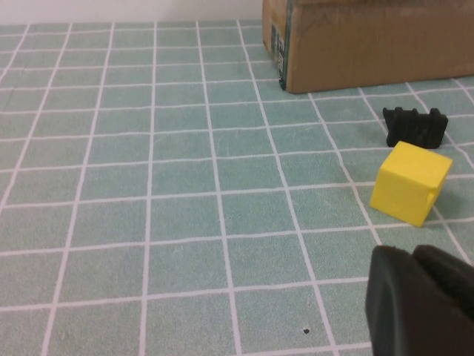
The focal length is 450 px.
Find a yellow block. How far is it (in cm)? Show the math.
Location: (412, 174)
Edges: (394, 216), (423, 149)
Span in pixels = √((423 − 394)² + (216 − 149)²) = 73 px
Actual span ≈ 4.9 cm
Depth = focal length × actual span ÷ span in pixels = 450 × 4.9 ÷ 73 = 30.2 cm
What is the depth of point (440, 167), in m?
0.29
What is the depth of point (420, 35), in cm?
41.1
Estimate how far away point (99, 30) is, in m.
0.54
